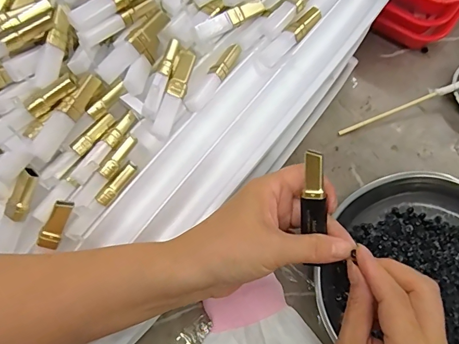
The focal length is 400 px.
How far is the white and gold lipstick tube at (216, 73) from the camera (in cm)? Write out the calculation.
Endpoints: (239, 45), (189, 111)
Real size ≈ 7.1 cm
Size in the image = √((239 − 189)² + (111 − 45)²) = 83 px
Depth = focal length × real size ÷ size in the image = 400 × 7.1 ÷ 83 = 34.2 cm
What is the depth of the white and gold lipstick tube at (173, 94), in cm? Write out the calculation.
Endpoints: (189, 50), (158, 139)
Real size ≈ 7.8 cm
Size in the image = √((189 − 158)² + (139 − 50)²) = 94 px
Depth = focal length × real size ÷ size in the image = 400 × 7.8 ÷ 94 = 33.2 cm
